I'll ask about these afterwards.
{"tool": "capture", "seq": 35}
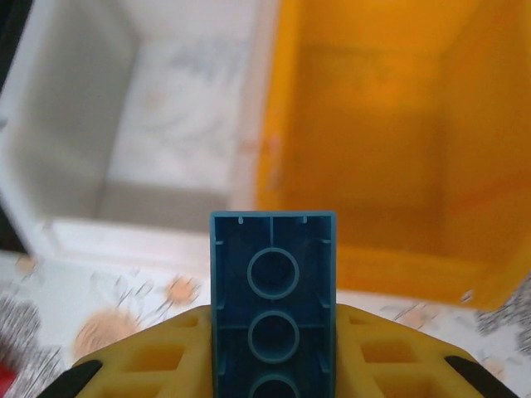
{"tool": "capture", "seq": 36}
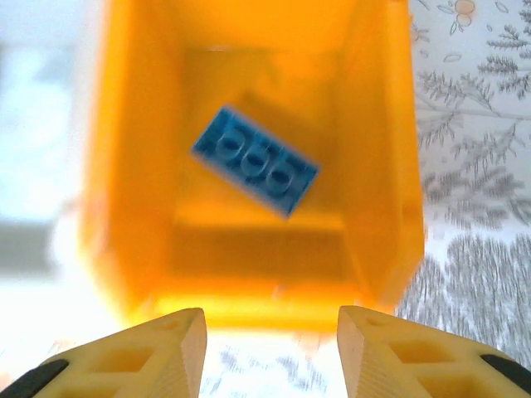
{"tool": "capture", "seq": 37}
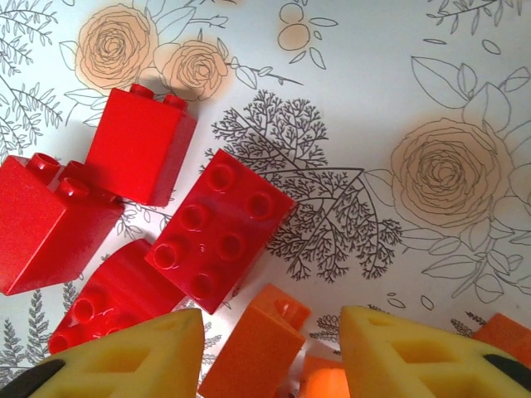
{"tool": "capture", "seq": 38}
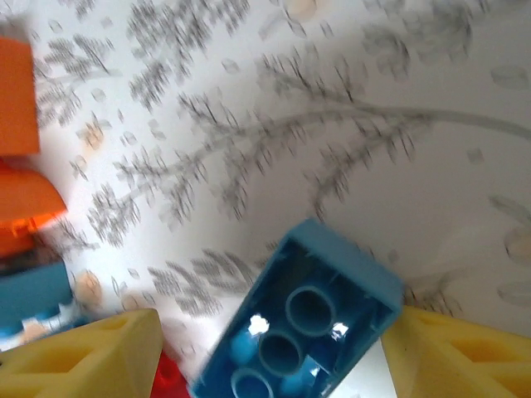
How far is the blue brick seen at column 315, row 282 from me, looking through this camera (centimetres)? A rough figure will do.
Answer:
about 8 centimetres
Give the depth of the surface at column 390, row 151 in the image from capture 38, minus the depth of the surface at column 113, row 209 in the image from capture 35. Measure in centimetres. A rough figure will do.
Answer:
-12 centimetres
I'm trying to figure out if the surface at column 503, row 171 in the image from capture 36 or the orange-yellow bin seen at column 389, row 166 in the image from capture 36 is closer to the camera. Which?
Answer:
the orange-yellow bin seen at column 389, row 166 in the image from capture 36
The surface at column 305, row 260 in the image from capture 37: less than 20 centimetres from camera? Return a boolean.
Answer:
true
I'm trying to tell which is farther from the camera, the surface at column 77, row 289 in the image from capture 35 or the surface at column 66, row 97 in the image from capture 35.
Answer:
the surface at column 77, row 289 in the image from capture 35
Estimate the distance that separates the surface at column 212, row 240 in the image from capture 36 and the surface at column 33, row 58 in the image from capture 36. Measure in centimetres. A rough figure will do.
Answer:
about 17 centimetres
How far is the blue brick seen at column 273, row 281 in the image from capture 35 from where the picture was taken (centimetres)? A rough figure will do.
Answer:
about 8 centimetres
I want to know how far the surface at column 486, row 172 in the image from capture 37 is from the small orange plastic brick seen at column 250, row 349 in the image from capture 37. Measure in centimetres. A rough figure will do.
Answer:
about 10 centimetres
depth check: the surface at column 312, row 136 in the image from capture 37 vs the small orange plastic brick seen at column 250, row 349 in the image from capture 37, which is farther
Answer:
the surface at column 312, row 136 in the image from capture 37
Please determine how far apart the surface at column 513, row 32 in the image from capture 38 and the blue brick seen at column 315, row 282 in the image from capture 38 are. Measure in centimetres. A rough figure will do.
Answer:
about 8 centimetres
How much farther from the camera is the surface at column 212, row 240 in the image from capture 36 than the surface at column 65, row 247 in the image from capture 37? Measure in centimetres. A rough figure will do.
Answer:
7 centimetres
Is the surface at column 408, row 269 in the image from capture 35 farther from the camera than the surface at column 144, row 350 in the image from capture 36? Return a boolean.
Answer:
true
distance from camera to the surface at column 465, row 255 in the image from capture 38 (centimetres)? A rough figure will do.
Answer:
about 9 centimetres
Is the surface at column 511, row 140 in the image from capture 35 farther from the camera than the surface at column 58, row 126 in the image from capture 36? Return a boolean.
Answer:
false
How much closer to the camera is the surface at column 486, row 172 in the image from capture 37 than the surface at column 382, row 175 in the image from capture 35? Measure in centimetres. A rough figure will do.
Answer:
9 centimetres
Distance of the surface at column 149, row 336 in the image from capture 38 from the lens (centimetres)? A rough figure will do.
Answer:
about 9 centimetres
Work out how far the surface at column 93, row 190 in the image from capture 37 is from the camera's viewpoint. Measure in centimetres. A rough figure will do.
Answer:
about 12 centimetres
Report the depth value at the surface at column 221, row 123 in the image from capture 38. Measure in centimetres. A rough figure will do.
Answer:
about 11 centimetres
